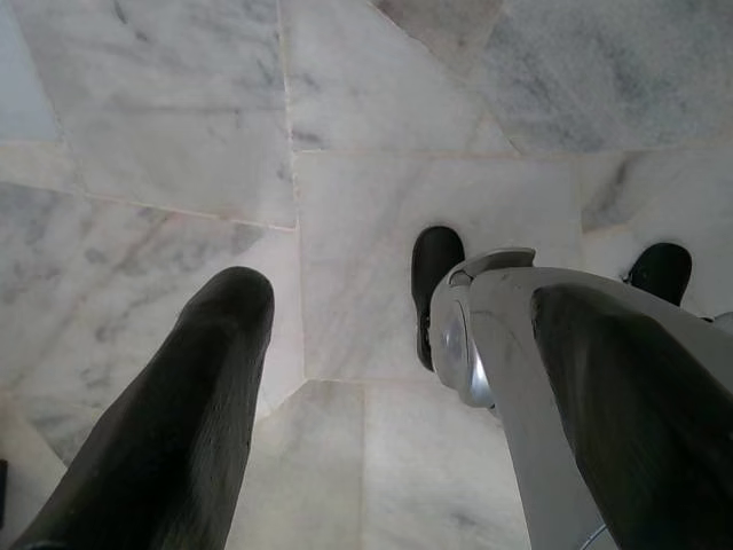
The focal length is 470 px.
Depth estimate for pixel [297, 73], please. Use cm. Estimated at 59.6 centimeters.
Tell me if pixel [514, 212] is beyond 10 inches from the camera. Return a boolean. True
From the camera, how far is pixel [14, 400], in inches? The camera is 27.2 inches from pixel [14, 400].
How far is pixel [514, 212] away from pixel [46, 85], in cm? ~64.7 centimeters
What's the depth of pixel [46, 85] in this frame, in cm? Pixel [46, 85] sits about 62.1 centimeters away.
